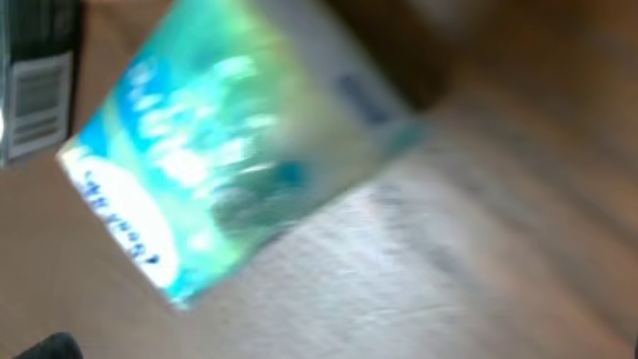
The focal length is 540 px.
Query: how wide the teal foil packet located at column 253, row 117 is (millimeters)? Leave out the unit.
Result: 46
Query: Measure longest side of the teal foil packet located at column 253, row 117. In millimeters, please. Leave out the unit.
Result: 72
Query: Looking at this photo, what's the depth of the teal foil packet located at column 253, row 117 (millimeters)? Leave out the unit.
Result: 99
